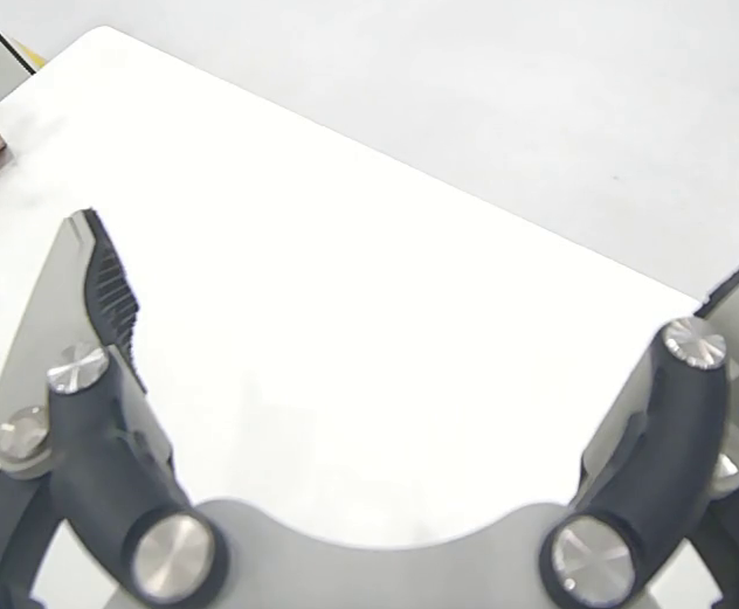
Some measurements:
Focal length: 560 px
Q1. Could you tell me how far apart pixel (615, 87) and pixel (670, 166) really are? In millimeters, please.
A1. 261 mm

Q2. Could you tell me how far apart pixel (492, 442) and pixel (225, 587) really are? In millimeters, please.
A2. 240 mm

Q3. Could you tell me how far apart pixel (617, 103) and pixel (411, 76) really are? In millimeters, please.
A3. 539 mm

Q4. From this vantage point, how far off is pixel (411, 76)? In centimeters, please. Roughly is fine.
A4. 138 cm

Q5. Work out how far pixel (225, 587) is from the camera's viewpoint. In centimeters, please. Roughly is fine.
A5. 7 cm

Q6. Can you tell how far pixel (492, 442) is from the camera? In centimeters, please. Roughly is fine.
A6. 29 cm

